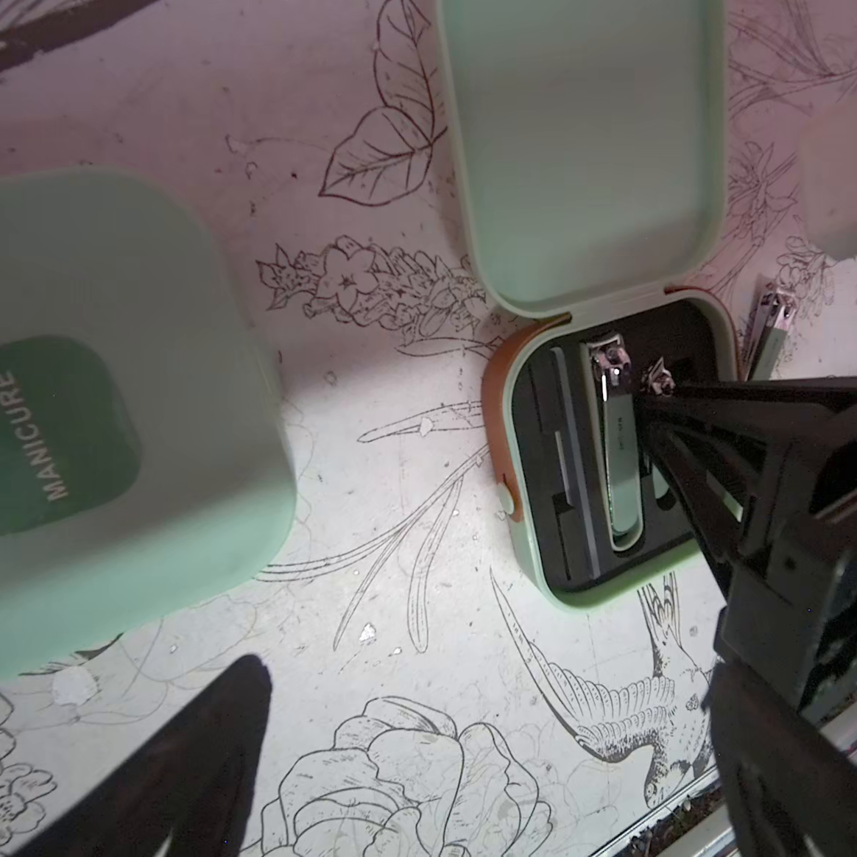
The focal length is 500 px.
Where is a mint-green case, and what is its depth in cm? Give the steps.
Pixel: (53, 468)
Endpoints: (3, 179), (62, 655)
Size in pixels = √((62 - 3)² + (655 - 179)²) = 480 px
True size ≈ 10.8 cm
Depth = focal length · true size / size in pixels = 500 · 10.8 / 480 = 11.2 cm
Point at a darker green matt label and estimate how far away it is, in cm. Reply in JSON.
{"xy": [18, 425], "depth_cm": 11.7}
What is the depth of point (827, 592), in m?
0.105
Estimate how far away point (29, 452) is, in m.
0.118
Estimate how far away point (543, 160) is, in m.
0.184
